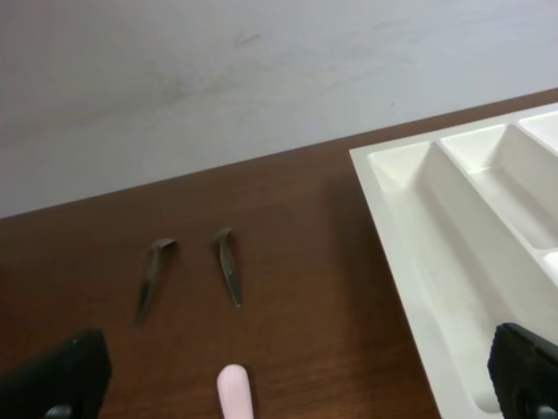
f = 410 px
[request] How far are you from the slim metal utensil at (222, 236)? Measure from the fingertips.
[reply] approximately 14.6 in
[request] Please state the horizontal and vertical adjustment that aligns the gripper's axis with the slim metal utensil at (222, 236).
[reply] left by 3.6 in; down by 6.3 in
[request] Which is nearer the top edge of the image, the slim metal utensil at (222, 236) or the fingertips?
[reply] the slim metal utensil at (222, 236)
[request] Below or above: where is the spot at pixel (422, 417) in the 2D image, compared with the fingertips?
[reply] below
